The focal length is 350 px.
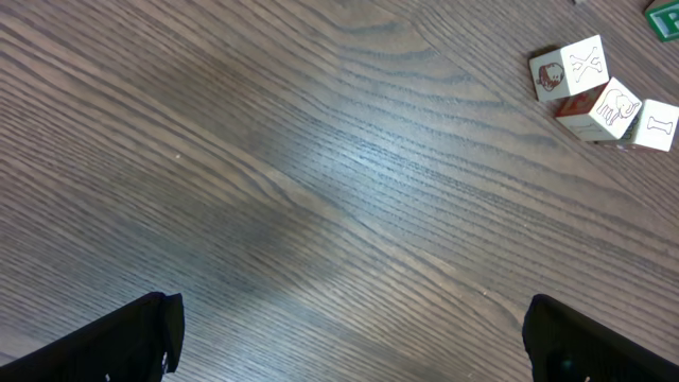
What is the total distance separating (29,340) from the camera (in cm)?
20.4

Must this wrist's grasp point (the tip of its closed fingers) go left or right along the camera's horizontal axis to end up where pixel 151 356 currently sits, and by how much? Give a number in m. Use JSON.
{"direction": "left", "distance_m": 0.046}

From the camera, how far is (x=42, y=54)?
19.0 cm

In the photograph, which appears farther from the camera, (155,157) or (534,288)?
(534,288)

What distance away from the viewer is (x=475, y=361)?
262 millimetres

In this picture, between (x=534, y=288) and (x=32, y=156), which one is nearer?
(x=32, y=156)

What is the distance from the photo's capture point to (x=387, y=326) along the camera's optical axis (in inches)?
9.67

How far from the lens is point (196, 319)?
0.221m

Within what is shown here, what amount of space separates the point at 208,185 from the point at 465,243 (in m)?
0.181

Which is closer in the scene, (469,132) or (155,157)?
(155,157)

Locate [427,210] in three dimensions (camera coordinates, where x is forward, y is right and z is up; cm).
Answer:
(24.1, 6.0, -1.3)

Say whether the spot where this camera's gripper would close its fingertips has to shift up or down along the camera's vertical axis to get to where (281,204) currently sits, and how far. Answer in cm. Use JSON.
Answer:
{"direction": "up", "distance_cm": 2.6}

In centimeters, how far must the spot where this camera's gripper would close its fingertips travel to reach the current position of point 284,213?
13.5

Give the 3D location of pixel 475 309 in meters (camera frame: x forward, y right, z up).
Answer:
(0.257, 0.101, -0.088)

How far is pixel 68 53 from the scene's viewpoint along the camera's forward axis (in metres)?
0.192

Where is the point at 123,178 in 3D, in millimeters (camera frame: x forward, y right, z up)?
(204, -130, 8)

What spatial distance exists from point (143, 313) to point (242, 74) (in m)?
0.164

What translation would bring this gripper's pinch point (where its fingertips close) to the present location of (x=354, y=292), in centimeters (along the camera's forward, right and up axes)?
(14.3, 1.0, -3.6)

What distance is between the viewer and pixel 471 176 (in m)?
0.245

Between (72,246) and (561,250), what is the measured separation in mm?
337

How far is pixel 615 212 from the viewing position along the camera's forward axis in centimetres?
27.0

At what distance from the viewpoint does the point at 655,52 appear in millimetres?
260

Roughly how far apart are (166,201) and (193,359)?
10.5 centimetres

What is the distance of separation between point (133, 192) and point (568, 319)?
220 mm
